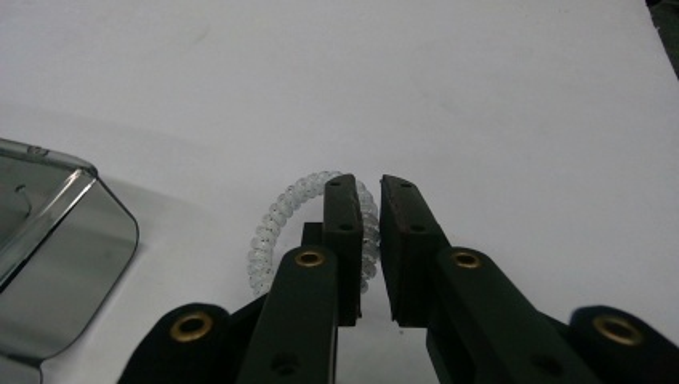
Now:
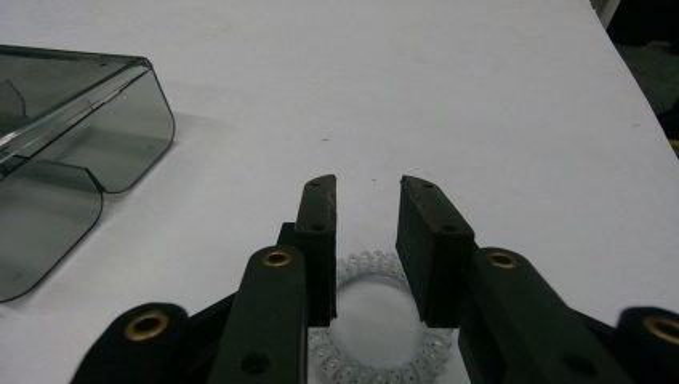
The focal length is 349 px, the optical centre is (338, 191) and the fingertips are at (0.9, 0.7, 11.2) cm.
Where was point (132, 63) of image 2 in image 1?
[71, 177]
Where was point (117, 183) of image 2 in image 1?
[64, 332]
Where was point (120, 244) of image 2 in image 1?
out of view
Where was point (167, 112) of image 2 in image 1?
[128, 217]
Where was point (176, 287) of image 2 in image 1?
out of view
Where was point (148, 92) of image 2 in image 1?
[98, 207]
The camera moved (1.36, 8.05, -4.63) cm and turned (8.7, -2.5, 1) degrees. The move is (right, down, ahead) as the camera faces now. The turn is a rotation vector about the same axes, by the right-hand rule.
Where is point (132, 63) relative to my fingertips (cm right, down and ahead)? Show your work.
Match in image 1: (71, 177)
Lens distortion: small
Without the rotation = (71, 177) rotated by (-8.7, 2.5, -1) degrees = (93, 234)
Parallax in y = 234 - 63 = 171 px
Pixels from centre = 234 - 191 = 43 px
Depth = (focal length × move down - pixels from centre × move ahead) / parallax = (349 × 8.05 - 43 × (-4.63)) / 171 = (2809.45 - (-199.09)) / 171 = 3008.54 / 171 = 17.6 cm
Right of the camera ≈ -10.5 cm
Down from the camera ≈ -6.6 cm
From the fingertips = (right, down, depth) - fingertips = (-10.5, -6.6, 17.6) - (0.9, 0.7, 11.2) = (-11.4, -7.3, 6.4) cm
Between the fingers? no
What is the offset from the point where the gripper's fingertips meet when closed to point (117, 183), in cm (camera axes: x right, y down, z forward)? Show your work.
Match in image 1: (64, 332)
Lens distortion: small
Without the rotation = (64, 332) rotated by (-8.7, 2.5, -1) degrees = (71, 397)
Parallax in y = 397 - 183 = 214 px
Pixels from centre = 397 - 191 = 206 px
Depth = (focal length × move down - pixels from centre × move ahead) / parallax = (349 × 8.05 - 206 × (-4.63)) / 214 = (2809.45 - (-953.78)) / 214 = 3763.23 / 214 = 17.6 cm
Right of the camera = (x - centre x) × depth / focal length = (117 - 338) × 17.6 / 349 = -11.1 cm
Down from the camera = (y - centre y) × depth / focal length = (183 - 191) × 17.6 / 349 = -0.4 cm
From the fingertips = (right, down, depth) - fingertips = (-11.1, -0.4, 17.6) - (0.9, 0.7, 11.2) = (-12.0, -1.1, 6.4) cm
Between the fingers? no
